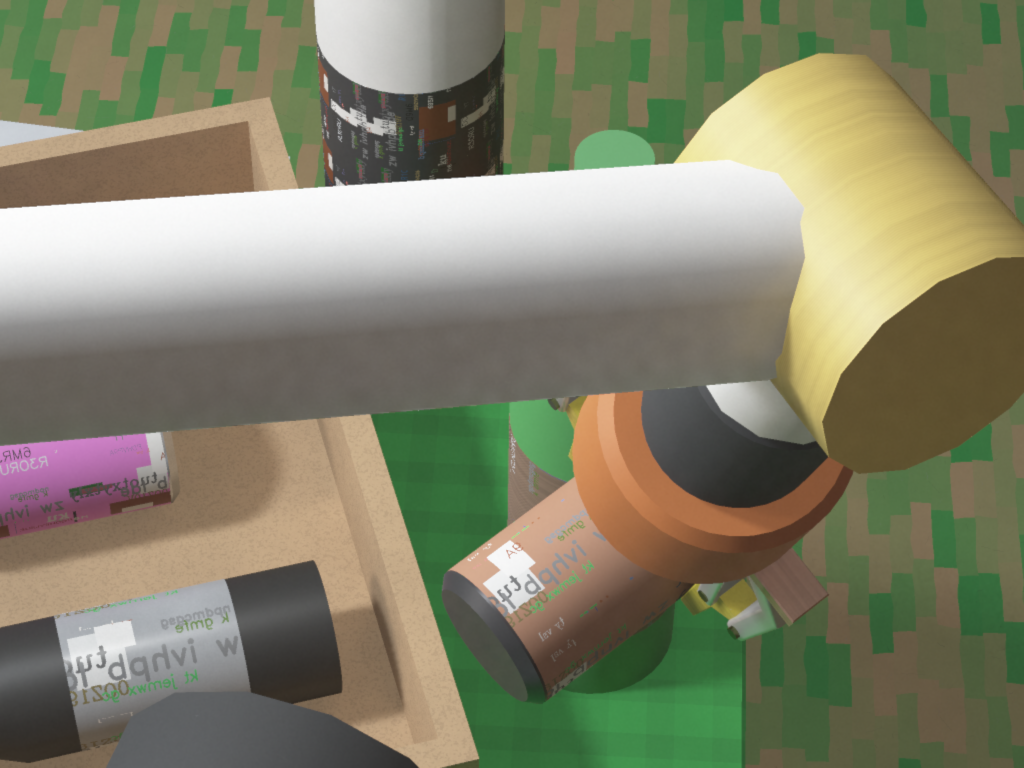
the depth at the spot at (981, 635)?
[a] 2.16 meters
[b] 4.55 meters
Answer: [a]
the depth at the spot at (257, 412)?
[a] 0.61 meters
[b] 0.32 meters
Answer: [a]
the depth at the spot at (276, 375)?
[a] 0.39 meters
[b] 0.16 meters
[c] 0.60 meters
[d] 0.25 meters
Answer: [c]
